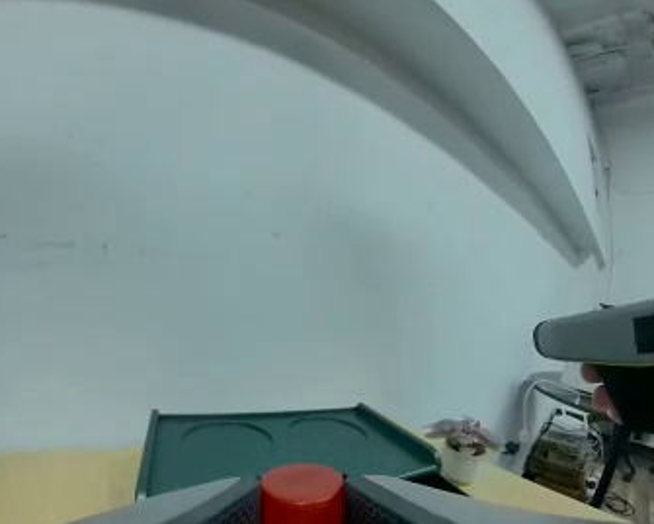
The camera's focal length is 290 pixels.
What's the depth to the box at 264,448, in cm? Roughly is fine. Digits only.
=> 21
Less than 100 cm between the lens and pixel 369,67? (yes/no)
=> Yes.
What depth would a depth sensor at the camera report for pixel 383,413, in cm? Roughly is fine. Digits only.
=> 52
Estimate how far from the lens pixel 379,200 is. (in cm) Roughly is fine. Digits only.
=> 55
delta depth pixel 213,200 vs pixel 393,470, in cm? Roughly is fine. Digits only.
=> 17
I want to know how far pixel 325,481 is from the camera. (in cm) Roughly is fine. Digits only.
=> 9
Measure pixel 213,200 to pixel 383,413, straight line. (in cm) Roughly is fine. Digits only.
=> 48
From the camera, how far is pixel 373,302, in cm? Roughly is fine. Digits only.
=> 52
